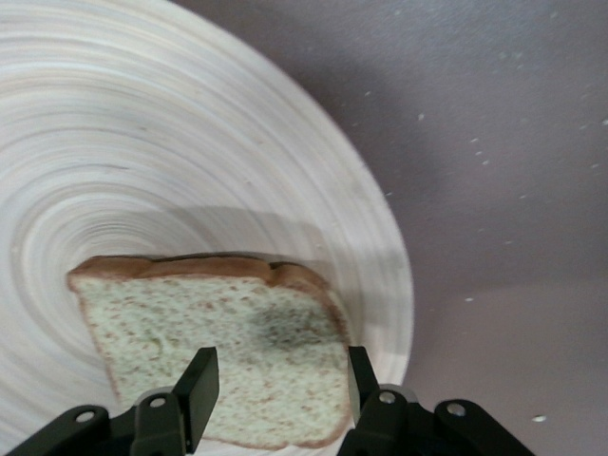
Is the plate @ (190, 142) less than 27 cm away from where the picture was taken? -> Yes.
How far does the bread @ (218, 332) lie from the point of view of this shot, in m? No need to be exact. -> About 0.19 m.
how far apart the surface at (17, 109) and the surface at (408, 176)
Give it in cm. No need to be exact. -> About 18 cm.
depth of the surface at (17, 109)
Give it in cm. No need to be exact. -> About 16 cm.
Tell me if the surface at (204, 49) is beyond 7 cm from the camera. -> Yes.
